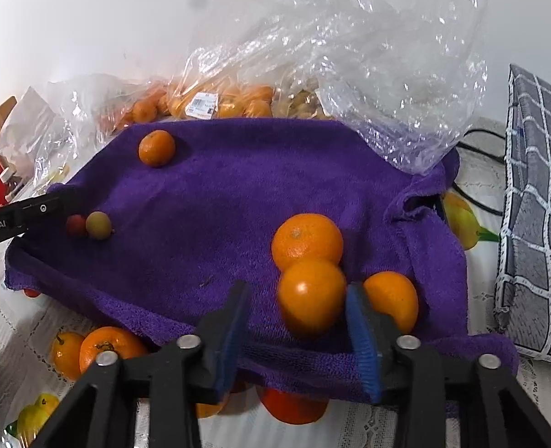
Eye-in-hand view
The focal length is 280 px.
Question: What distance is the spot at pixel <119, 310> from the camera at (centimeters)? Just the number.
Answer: 12.4

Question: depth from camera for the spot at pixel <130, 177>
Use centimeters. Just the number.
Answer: 27.5

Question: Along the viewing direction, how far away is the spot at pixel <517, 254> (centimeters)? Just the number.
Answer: 13.0

